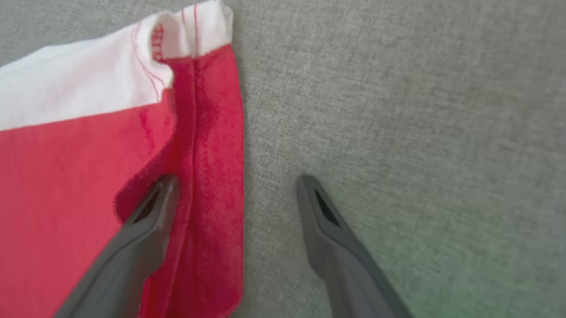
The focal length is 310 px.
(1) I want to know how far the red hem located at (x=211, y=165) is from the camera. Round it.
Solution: roughly 10 cm
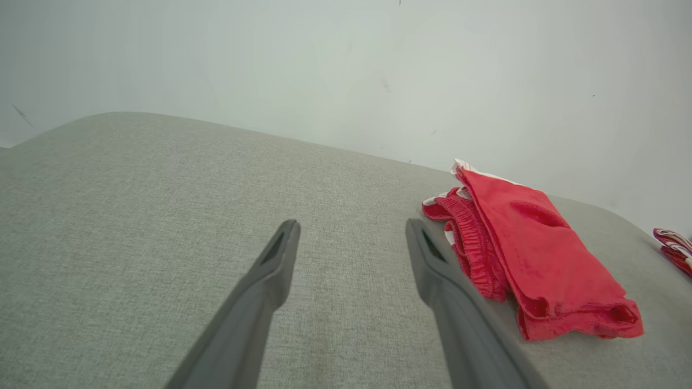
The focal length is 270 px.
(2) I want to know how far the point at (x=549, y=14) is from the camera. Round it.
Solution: roughly 54 cm
